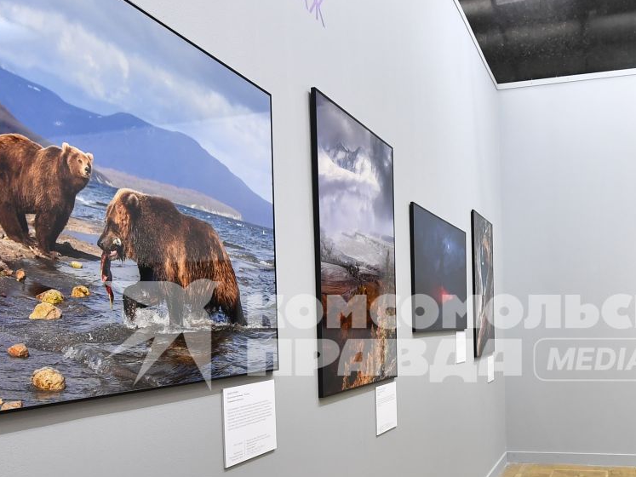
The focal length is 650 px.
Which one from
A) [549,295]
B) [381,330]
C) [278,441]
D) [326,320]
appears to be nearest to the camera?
[278,441]

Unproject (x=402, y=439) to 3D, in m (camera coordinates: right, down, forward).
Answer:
(0.45, 1.06, 3.26)

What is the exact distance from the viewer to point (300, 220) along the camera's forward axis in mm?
2364

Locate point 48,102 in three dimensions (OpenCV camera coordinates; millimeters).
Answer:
(-495, -243, 1403)

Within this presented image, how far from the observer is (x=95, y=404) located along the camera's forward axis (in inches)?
56.1

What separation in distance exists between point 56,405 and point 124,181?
0.51 metres

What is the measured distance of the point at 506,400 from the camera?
652cm

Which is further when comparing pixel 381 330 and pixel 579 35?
pixel 579 35

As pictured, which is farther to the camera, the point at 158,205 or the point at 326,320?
the point at 326,320

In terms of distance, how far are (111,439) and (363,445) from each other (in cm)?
153

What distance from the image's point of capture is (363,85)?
3094 mm

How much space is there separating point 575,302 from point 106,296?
5.91 metres

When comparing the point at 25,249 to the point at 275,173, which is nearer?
the point at 25,249

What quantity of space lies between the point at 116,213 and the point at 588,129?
610 centimetres

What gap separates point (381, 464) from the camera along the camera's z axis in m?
2.96

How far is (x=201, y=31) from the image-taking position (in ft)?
6.35

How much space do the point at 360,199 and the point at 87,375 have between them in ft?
5.47

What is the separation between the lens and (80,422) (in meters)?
1.39

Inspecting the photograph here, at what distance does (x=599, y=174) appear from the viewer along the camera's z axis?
648 cm

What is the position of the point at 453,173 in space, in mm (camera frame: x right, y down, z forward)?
(1028, -454, 4788)

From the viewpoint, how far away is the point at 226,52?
2.03 meters

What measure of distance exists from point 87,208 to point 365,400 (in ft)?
5.67

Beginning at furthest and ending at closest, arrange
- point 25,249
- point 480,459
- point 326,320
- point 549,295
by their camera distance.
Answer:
point 549,295 > point 480,459 > point 326,320 > point 25,249
